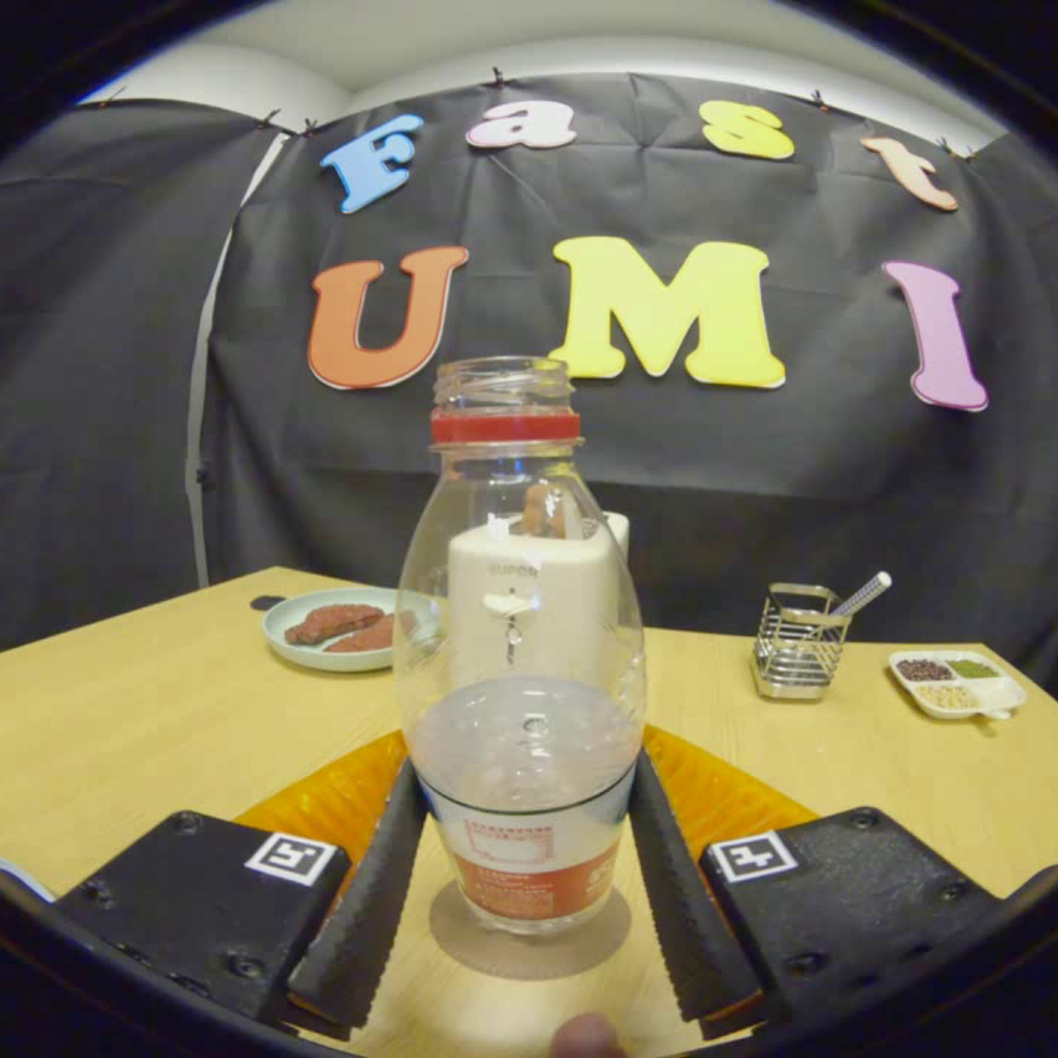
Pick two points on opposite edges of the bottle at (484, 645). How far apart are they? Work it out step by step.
True span ≈ 5.5 cm
Endpoints: (396, 645), (642, 645)
Span in the image = 642 − 396 = 246 px
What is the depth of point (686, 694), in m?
0.399
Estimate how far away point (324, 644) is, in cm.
50.0
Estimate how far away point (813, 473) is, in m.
0.551
